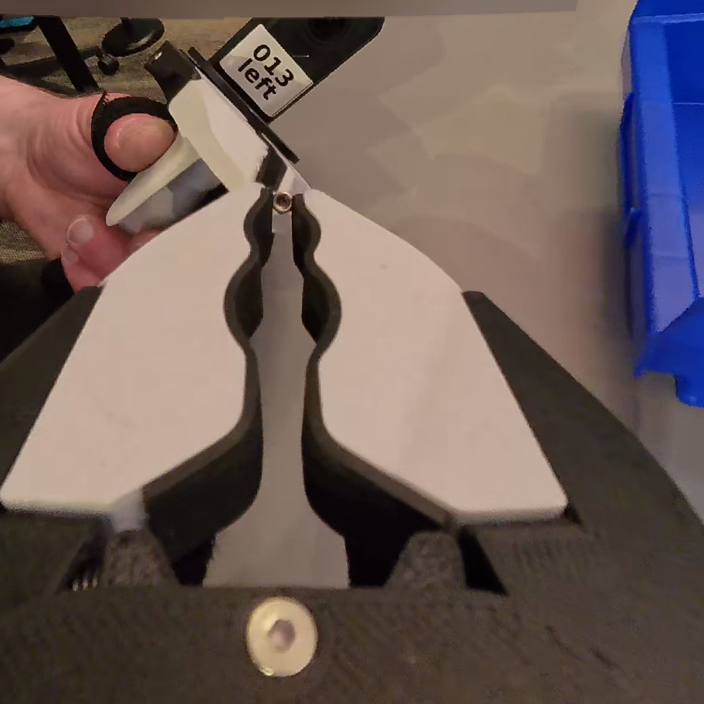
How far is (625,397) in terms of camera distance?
0.254 meters

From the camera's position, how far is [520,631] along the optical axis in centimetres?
6.0

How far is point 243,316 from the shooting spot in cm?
9.9

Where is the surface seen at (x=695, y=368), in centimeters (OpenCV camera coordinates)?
(11.2, 0.1, 21.7)

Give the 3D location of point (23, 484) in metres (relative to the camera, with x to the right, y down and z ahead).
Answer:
(-0.038, 0.014, 0.067)

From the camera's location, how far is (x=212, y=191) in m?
0.230

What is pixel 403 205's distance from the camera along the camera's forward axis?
1.065 feet

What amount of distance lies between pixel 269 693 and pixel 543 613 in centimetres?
2.7

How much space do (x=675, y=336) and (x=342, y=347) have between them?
0.151 m

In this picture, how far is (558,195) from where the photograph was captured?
31.2 cm

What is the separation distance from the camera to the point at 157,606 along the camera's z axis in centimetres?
5.6

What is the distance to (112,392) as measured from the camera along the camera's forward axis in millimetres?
77

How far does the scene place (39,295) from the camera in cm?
35.2

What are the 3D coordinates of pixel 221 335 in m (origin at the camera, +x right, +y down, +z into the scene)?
(-0.020, -0.004, 0.086)
